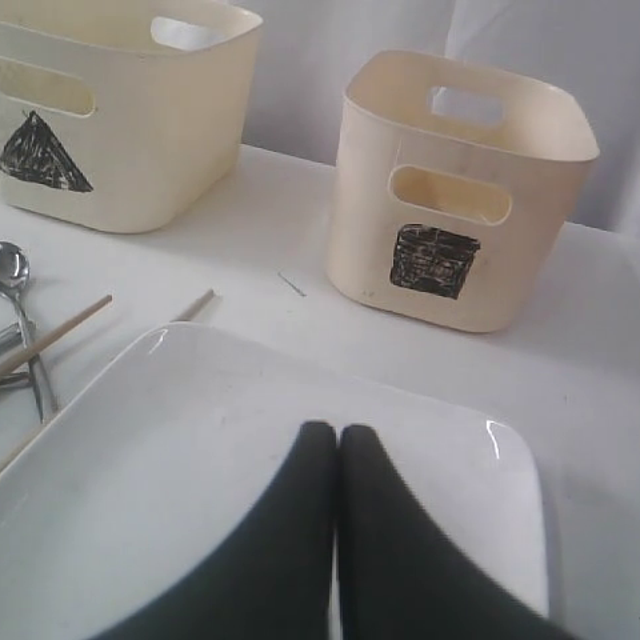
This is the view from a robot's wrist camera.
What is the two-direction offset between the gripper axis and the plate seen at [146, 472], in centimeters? Left: 9.2cm, down: 12.4cm
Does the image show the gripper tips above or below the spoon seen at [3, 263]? Below
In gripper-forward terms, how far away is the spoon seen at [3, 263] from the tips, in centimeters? 32.3cm
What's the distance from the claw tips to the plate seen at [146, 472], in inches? 9.1in
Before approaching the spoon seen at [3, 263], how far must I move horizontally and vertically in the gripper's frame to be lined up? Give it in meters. Left: 0.220m, down: 0.065m
